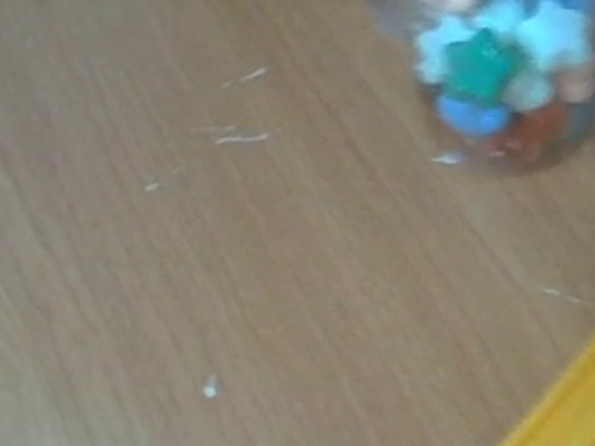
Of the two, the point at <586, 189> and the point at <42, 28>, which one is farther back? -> The farther one is the point at <42, 28>.
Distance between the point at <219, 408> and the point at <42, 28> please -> Roughly 8.4 inches in a straight line.
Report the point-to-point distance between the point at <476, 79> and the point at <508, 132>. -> They're about 1.3 inches apart.
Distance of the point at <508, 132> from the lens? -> Its depth is about 12.2 inches.
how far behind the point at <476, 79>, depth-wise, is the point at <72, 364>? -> Roughly 2.1 inches farther from the camera.
